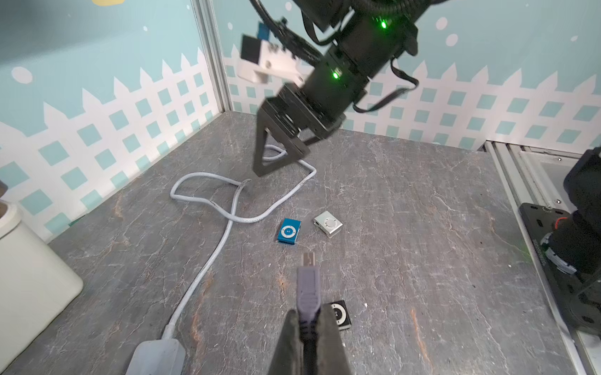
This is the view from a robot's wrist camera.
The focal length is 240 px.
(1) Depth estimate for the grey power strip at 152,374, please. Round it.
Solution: 23cm
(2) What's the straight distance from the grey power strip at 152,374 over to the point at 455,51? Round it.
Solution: 68cm
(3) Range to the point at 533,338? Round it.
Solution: 26cm
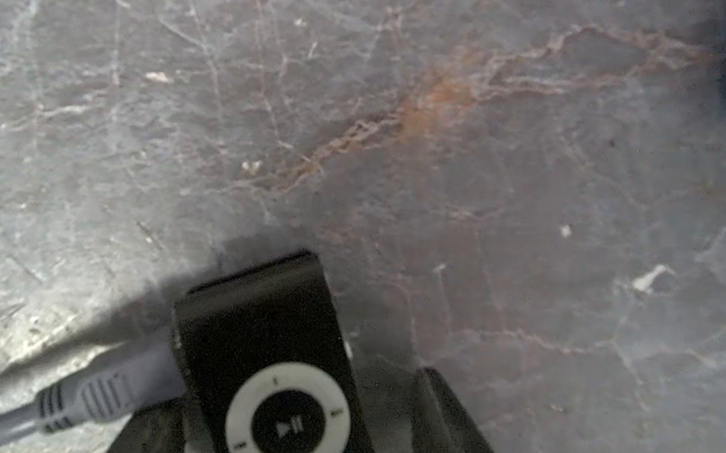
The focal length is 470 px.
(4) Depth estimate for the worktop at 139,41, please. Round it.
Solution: 8cm
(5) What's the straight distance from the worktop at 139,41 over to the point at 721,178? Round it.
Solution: 12cm
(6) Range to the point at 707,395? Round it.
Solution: 12cm
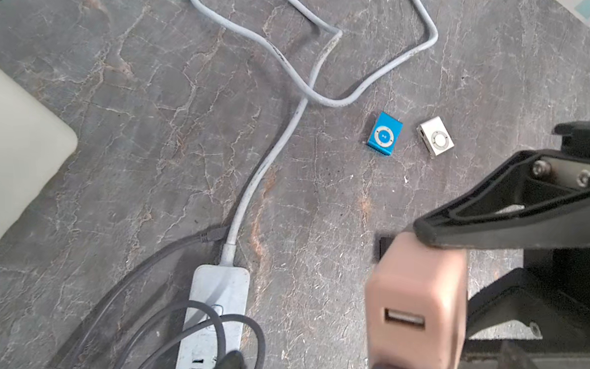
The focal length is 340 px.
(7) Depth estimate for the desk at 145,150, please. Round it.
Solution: 35cm
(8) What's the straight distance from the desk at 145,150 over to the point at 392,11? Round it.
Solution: 31cm
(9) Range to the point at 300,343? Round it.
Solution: 32cm
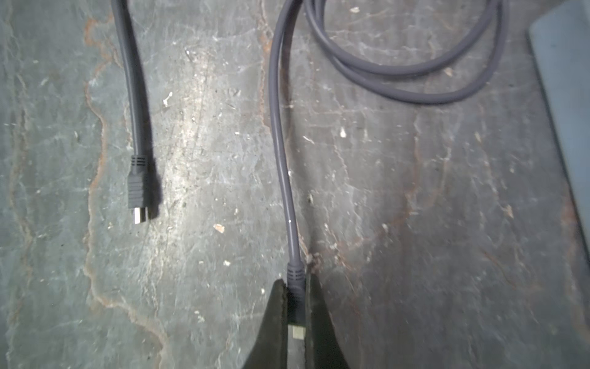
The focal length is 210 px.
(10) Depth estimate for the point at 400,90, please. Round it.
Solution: 13cm
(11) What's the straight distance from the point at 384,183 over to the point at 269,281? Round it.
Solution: 9cm
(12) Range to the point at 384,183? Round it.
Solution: 12cm
